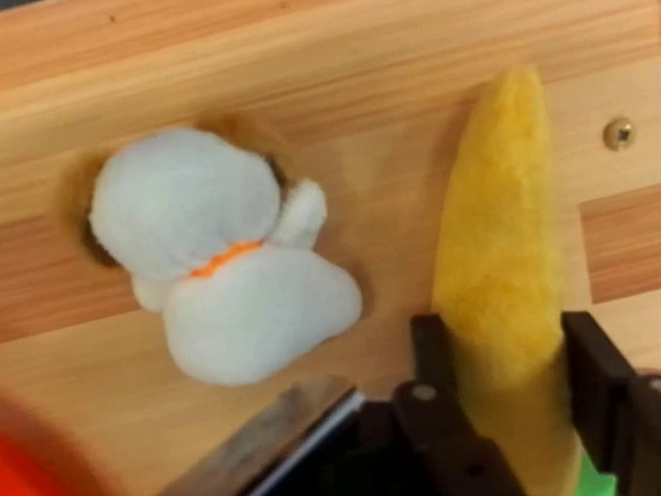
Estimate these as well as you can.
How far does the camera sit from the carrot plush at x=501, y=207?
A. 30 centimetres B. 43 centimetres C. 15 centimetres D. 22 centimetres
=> C. 15 centimetres
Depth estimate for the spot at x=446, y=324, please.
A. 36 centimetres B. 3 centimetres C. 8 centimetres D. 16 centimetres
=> D. 16 centimetres
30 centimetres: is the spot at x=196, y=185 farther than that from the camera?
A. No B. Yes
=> A. No
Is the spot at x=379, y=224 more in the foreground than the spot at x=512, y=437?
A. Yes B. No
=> B. No
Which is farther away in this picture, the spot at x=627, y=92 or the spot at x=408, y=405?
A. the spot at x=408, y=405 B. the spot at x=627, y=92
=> B. the spot at x=627, y=92
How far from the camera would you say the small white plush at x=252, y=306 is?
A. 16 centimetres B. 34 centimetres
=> A. 16 centimetres
